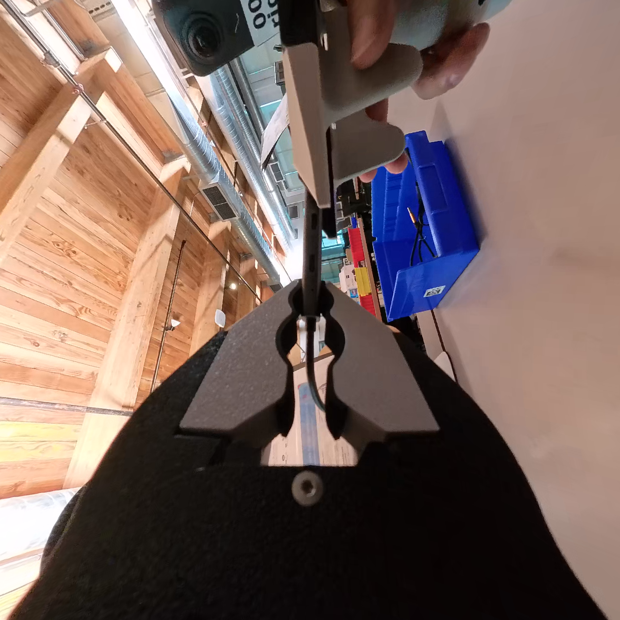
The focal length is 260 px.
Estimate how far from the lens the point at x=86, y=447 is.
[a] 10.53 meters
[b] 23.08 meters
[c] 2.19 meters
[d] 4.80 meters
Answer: c
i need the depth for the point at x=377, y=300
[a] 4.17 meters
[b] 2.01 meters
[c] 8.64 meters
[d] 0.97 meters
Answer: b
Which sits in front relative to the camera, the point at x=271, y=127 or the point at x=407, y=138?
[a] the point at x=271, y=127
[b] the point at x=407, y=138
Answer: b
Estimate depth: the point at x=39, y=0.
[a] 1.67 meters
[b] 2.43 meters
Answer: b
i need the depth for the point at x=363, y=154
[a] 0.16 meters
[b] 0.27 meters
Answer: a
